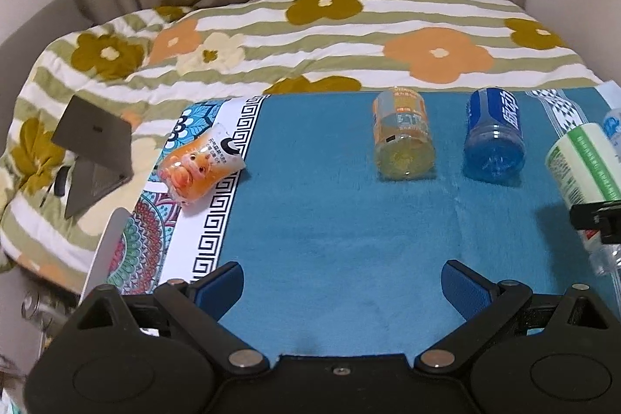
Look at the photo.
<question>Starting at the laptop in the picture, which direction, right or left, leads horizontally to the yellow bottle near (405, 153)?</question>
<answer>Right.</answer>
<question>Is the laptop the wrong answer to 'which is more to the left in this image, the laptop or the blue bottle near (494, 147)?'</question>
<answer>No.</answer>
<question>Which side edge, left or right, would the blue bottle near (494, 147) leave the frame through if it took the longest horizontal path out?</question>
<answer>Left.</answer>
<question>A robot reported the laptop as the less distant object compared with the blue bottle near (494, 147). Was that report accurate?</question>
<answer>No.</answer>
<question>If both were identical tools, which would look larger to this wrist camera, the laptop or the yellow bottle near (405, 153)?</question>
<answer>The yellow bottle.</answer>
